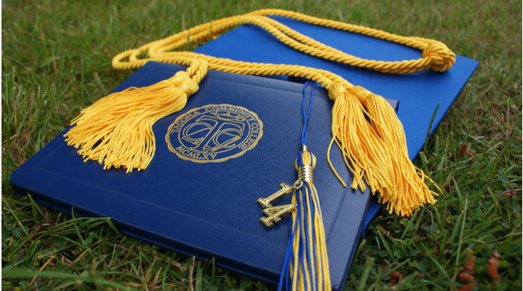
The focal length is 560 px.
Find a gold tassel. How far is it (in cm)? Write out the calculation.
Location: (128, 122)
Edge pixels: (79, 154), (194, 80)
Size in pixels = √((194 − 79)² + (154 − 80)²) = 137 px
Physical size ≈ 10.0 cm
Distance = focal length × physical size ÷ size in pixels = 560 × 10.0 ÷ 137 = 40.9 cm
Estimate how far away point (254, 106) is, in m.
0.41
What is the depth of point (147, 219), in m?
0.35
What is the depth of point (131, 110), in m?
0.42
